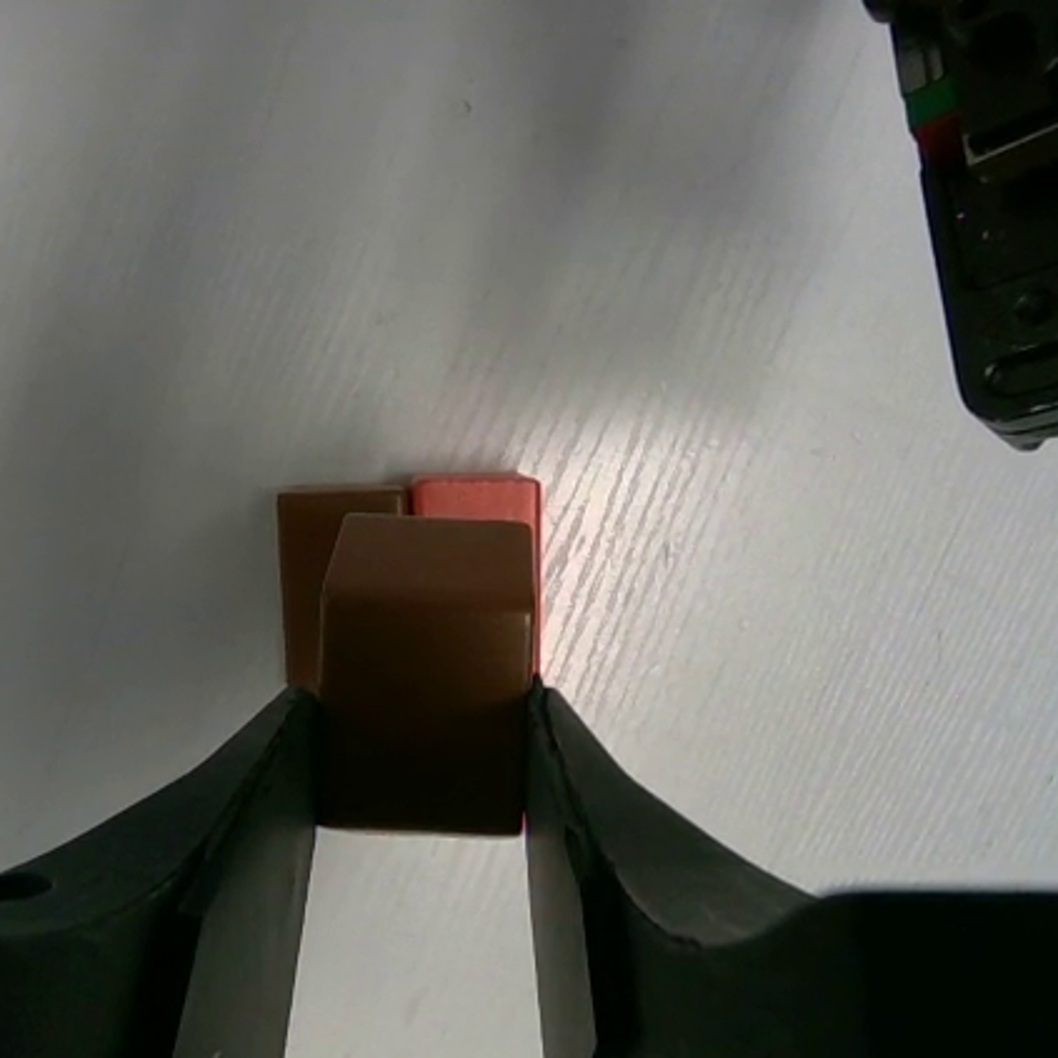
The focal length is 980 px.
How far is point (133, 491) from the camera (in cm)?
24.7
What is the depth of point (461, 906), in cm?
27.5
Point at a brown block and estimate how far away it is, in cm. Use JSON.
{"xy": [428, 601], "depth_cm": 13.6}
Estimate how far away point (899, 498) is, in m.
0.266
